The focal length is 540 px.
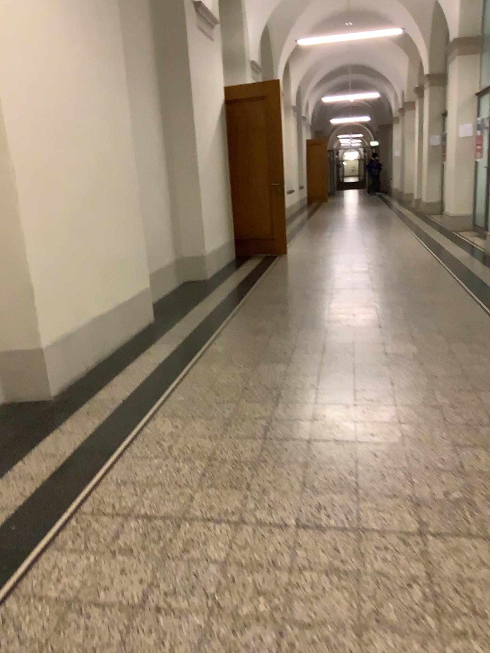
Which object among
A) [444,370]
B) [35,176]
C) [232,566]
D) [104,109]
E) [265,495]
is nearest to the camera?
[232,566]

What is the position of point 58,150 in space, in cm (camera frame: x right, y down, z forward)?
(-105, -96, 308)

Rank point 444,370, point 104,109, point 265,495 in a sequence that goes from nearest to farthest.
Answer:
point 265,495, point 444,370, point 104,109

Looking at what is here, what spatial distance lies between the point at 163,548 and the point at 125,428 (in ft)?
3.17

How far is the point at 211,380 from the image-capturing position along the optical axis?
10.6 feet

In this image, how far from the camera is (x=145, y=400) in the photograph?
9.80ft

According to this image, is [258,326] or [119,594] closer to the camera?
[119,594]

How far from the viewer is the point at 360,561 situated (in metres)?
1.64

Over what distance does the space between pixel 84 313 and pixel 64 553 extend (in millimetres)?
1896

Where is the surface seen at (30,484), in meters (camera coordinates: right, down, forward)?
(-0.86, 0.66, 2.17)

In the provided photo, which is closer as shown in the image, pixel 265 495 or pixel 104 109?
pixel 265 495

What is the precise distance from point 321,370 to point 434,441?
1.02 m

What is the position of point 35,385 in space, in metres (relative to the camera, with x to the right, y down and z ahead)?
(-1.17, 0.37, 3.04)

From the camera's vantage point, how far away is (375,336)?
3.79m

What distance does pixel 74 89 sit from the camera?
3.26 meters

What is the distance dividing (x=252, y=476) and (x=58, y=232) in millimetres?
1839

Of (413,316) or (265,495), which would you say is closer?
(265,495)

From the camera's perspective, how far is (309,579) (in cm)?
158

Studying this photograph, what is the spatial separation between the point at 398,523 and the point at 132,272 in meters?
2.96

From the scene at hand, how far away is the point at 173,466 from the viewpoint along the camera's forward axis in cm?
226

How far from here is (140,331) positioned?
4.30 meters

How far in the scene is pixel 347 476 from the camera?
210 centimetres

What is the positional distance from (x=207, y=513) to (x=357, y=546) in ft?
1.76
